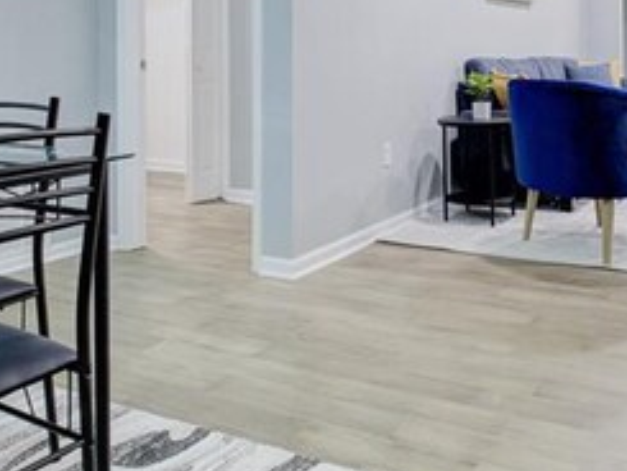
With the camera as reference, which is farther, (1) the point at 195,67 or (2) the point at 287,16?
(1) the point at 195,67

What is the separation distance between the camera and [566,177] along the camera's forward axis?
12.3ft

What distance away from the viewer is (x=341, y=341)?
2874 millimetres

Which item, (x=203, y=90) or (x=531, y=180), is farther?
(x=203, y=90)

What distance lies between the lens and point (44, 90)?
4.05 meters

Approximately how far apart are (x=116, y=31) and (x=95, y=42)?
129 mm

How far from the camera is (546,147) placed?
380cm

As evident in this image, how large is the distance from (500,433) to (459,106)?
3397 millimetres

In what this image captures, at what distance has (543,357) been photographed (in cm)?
267

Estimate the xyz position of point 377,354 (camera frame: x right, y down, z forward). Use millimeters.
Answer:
(217, 384, 2741)

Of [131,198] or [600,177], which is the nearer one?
[600,177]

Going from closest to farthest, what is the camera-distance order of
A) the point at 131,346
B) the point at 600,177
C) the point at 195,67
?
the point at 131,346 < the point at 600,177 < the point at 195,67

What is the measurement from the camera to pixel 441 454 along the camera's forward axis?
80.8 inches

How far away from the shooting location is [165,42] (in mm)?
6722

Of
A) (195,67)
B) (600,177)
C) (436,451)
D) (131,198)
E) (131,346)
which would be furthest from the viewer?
(195,67)

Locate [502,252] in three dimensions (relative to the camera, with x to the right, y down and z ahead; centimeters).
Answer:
(95, 7, 405)

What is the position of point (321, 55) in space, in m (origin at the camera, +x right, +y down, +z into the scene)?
(0.04, -0.88, 3.87)

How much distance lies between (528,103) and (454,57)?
153 cm

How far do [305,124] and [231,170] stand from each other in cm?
230

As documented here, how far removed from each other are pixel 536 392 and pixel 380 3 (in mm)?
2616

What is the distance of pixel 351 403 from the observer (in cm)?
237

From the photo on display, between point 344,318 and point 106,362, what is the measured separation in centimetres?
156

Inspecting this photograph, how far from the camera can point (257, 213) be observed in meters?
3.82
